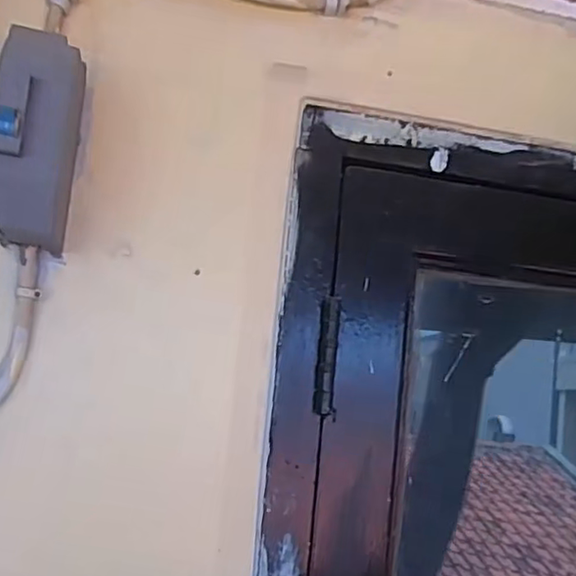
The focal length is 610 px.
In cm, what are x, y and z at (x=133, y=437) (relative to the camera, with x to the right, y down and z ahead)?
(-10.6, 10.2, 39.9)

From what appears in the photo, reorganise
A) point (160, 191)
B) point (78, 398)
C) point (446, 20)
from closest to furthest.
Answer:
point (78, 398) → point (160, 191) → point (446, 20)

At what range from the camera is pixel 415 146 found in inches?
18.95

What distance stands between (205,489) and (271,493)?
0.046m

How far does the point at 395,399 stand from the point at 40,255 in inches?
10.40

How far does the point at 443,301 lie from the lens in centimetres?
47.7

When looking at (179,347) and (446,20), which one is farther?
(446,20)

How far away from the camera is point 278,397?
0.422 m

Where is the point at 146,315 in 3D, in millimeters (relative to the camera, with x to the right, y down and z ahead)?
(-97, 20, 408)

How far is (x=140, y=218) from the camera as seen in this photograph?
42.0 cm

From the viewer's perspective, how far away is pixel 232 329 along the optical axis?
421 millimetres

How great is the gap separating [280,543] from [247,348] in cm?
13.6

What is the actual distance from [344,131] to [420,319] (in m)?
0.149

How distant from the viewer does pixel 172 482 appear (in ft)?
1.320

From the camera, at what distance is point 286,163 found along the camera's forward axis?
451mm

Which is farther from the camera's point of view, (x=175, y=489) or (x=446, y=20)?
(x=446, y=20)

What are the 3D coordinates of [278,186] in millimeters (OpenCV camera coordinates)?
(-9, -69, 448)

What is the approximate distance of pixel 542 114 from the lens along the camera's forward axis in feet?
1.674

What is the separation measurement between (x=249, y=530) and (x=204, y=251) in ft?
0.638

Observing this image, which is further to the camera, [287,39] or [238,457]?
[287,39]

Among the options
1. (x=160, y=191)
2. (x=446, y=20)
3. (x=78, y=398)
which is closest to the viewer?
(x=78, y=398)

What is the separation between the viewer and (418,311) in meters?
0.470
